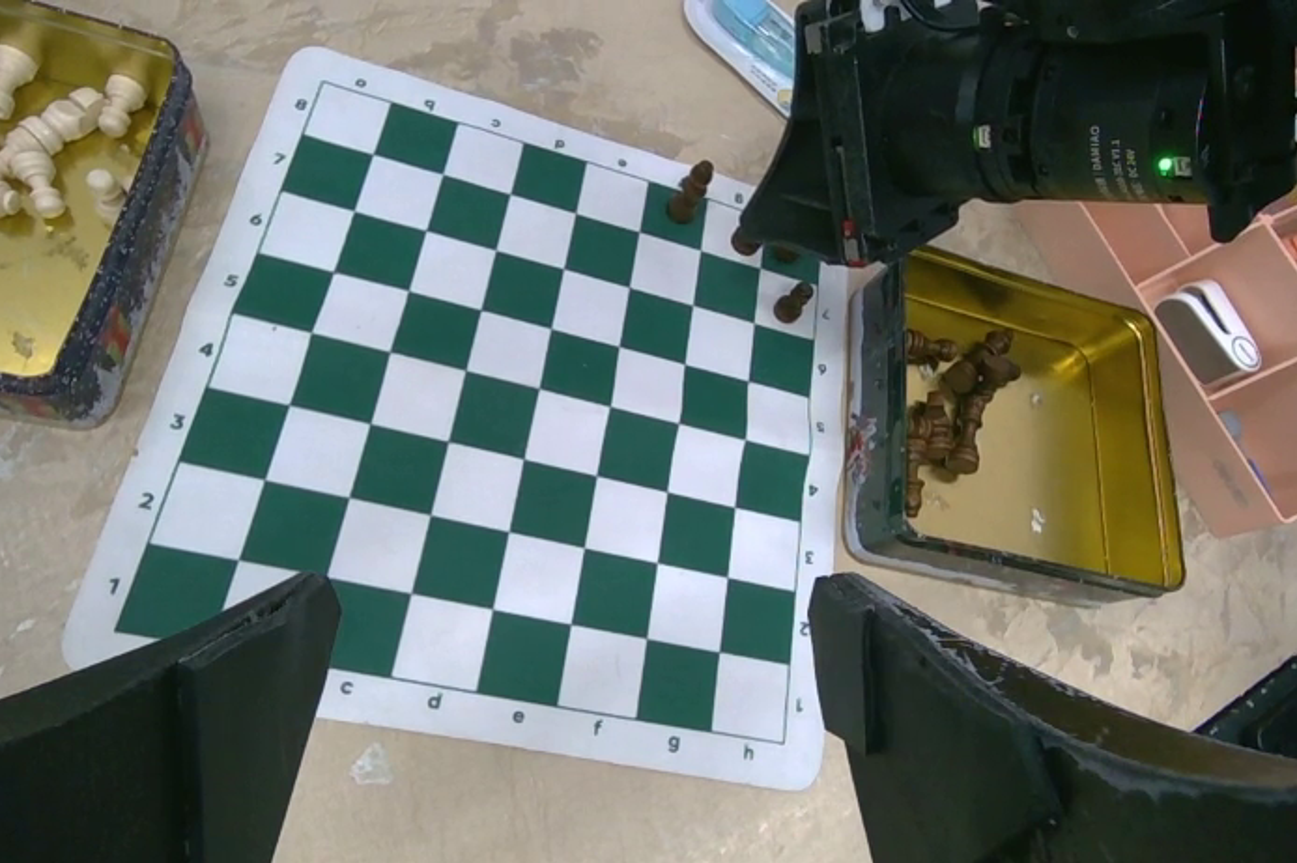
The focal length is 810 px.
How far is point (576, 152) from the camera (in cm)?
45.8
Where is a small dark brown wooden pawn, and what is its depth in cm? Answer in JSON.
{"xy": [692, 187], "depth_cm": 43.6}
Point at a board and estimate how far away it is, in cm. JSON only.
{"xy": [494, 411], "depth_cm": 39.4}
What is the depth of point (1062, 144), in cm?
24.4
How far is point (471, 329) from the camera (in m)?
0.404
